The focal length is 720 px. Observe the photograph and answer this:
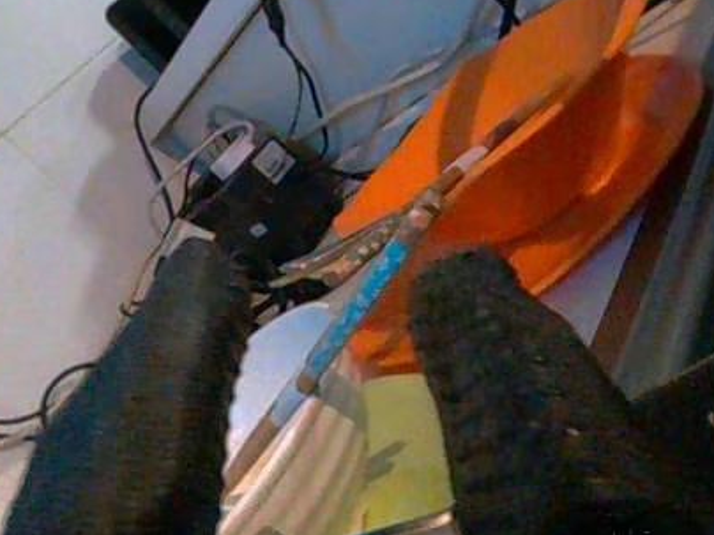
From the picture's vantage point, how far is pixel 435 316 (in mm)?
91

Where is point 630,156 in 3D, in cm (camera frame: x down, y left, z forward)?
(-4.9, -11.8, 31.8)

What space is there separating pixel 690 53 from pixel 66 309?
0.662m

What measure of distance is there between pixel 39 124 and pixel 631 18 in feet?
2.320

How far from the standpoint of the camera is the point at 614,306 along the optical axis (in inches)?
10.75

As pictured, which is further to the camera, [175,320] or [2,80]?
[2,80]

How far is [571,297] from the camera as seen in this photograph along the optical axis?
29.7cm

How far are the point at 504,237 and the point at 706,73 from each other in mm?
121

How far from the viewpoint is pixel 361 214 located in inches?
16.18

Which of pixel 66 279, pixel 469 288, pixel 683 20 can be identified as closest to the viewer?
pixel 469 288

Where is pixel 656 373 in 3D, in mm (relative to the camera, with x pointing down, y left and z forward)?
(33, -94, 237)

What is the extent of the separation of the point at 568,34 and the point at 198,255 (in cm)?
32.7

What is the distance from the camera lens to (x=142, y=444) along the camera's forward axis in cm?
6.2

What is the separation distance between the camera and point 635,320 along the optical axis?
0.260 metres

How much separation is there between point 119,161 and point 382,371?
1.946 feet

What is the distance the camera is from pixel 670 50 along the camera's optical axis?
38.1 cm

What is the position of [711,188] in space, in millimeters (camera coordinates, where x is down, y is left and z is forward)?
(-31, -135, 284)

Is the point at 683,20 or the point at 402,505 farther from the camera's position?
the point at 683,20

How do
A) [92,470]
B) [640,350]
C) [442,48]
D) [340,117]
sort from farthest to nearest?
[340,117] > [442,48] > [640,350] > [92,470]

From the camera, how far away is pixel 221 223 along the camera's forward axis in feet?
2.286

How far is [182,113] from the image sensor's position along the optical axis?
2.655 ft

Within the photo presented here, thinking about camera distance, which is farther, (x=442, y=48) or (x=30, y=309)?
(x=30, y=309)

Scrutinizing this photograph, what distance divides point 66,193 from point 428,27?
1.598ft
